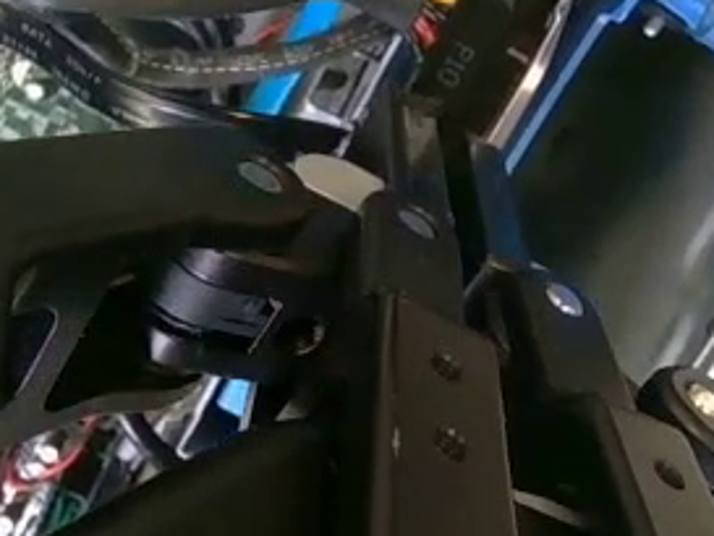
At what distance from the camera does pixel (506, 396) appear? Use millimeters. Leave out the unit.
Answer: 117
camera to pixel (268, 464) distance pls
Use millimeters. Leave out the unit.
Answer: 86
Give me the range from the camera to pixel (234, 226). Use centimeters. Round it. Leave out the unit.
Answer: 11
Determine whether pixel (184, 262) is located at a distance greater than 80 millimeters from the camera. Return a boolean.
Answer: true
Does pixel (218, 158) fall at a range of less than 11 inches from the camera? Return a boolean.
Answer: true
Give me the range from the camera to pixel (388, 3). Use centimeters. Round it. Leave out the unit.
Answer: 16
